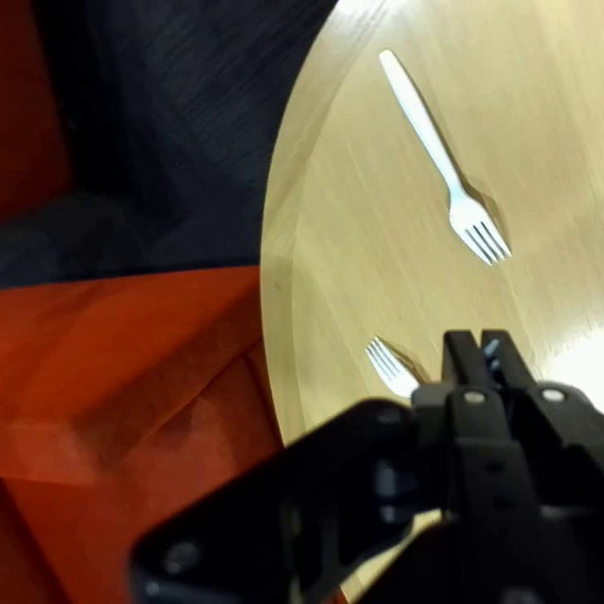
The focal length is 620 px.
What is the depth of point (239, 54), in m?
1.067
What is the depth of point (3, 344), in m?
0.945
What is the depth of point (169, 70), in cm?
113.6
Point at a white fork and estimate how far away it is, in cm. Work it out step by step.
Pixel: (468, 216)
Edge pixels: (386, 76), (495, 263)
Apparent size = √((495 − 386)² + (263 − 76)²) = 216 px
Actual size ≈ 14.4 cm
Depth = focal length × actual size ÷ apparent size = 620 × 14.4 ÷ 216 = 41.3 cm
